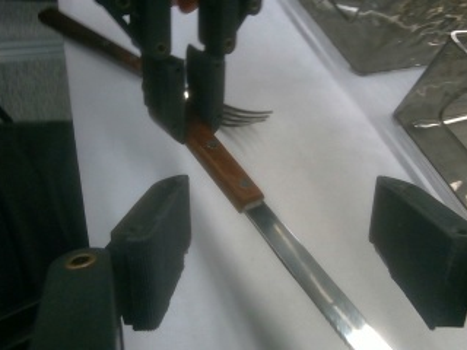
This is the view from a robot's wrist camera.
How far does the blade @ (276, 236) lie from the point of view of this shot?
The camera is 14 cm from the blade @ (276, 236).
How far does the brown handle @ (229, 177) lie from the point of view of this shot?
The camera is 15 cm from the brown handle @ (229, 177).
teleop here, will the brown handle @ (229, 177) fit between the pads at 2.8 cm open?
yep
